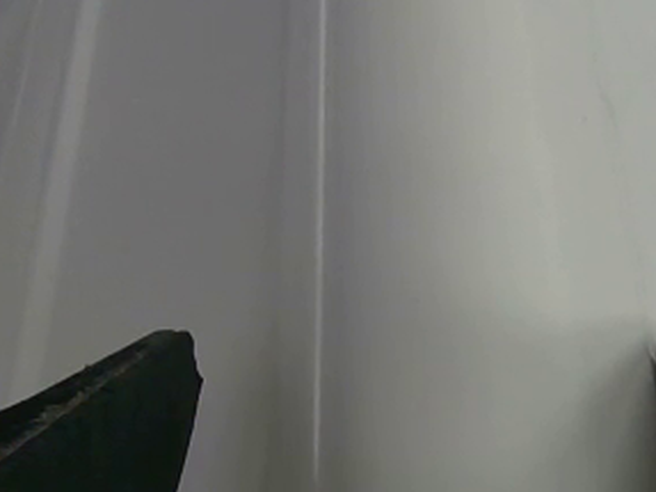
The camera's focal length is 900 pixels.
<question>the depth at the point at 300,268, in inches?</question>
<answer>About 5.8 in</answer>
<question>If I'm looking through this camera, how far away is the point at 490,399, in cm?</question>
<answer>About 12.0 cm</answer>
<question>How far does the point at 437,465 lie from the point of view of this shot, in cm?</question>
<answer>About 11.6 cm</answer>
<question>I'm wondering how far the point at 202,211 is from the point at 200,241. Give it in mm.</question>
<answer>About 7 mm</answer>
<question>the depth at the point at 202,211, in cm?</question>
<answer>About 18.9 cm</answer>
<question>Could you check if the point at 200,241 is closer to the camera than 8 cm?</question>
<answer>No</answer>
